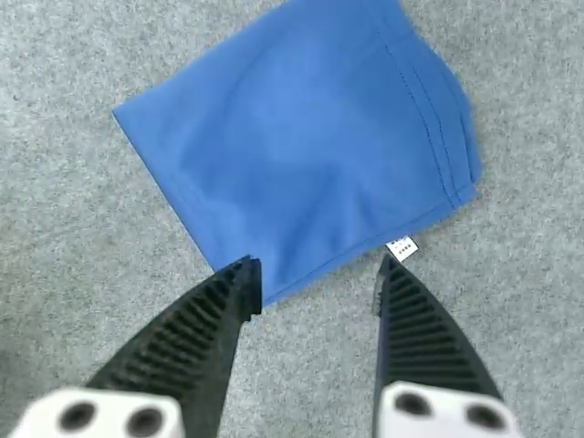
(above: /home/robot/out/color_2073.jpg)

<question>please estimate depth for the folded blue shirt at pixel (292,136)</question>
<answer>The depth is 9.1in.</answer>
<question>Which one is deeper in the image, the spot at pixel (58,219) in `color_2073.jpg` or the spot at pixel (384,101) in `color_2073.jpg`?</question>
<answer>I'd go with the spot at pixel (58,219) in `color_2073.jpg`.</answer>
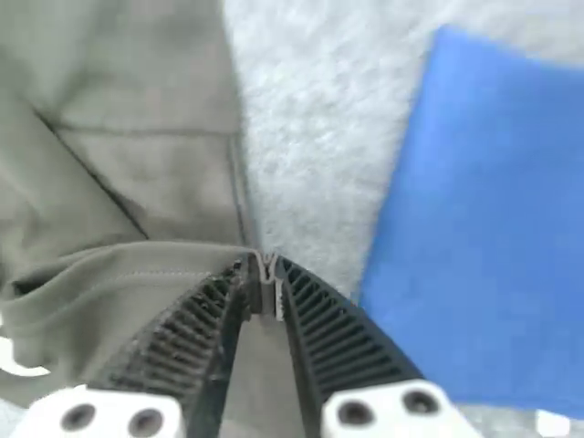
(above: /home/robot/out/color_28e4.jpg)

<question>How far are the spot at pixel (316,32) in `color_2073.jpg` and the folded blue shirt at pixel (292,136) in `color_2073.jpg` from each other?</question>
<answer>Straight line: 2.2in.</answer>
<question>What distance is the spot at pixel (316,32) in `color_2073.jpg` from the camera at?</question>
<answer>That's 8.7in.</answer>
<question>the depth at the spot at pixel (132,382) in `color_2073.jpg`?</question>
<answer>About 3.2in.</answer>
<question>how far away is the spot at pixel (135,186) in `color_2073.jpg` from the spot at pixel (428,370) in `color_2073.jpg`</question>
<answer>It comes to 8.5in.</answer>
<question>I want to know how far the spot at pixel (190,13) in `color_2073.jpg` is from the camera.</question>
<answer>Approximately 9.5in.</answer>
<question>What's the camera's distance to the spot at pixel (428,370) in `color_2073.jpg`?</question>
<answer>That's 3.4in.</answer>
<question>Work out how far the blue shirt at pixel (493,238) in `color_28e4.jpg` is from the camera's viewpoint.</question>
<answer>6.6in or so.</answer>
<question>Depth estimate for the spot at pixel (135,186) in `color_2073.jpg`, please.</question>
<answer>About 10.1in from the camera.</answer>
